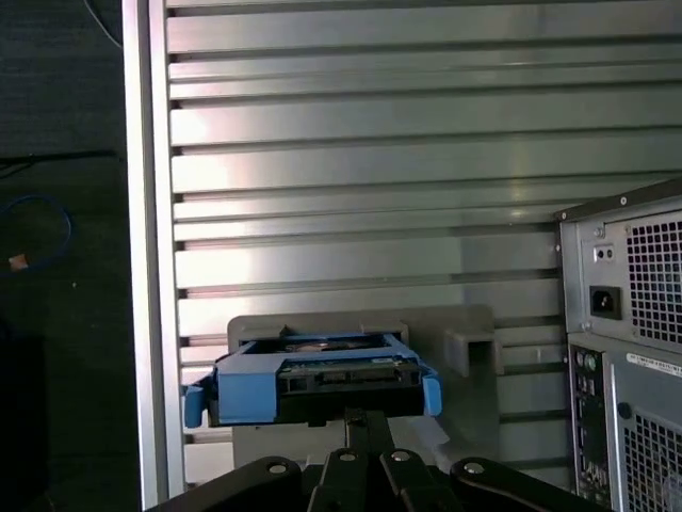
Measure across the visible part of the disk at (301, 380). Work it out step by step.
Physical size ≈ 11.5 cm
Edges: (191, 384), (437, 376)
Size in pixels = sqrt((437 - 191)^2 + (384 - 376)^2) = 246 px
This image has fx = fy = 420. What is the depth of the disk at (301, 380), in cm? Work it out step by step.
Distance from the camera = focal length * physical size / size in pixels = 420 * 11.5 / 246 = 19.6 cm
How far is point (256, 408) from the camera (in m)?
0.189
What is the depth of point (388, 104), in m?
0.357
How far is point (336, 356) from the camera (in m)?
0.228
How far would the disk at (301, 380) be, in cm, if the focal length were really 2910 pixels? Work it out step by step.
Distance from the camera = focal length * physical size / size in pixels = 2910 * 11.5 / 246 = 136.0 cm
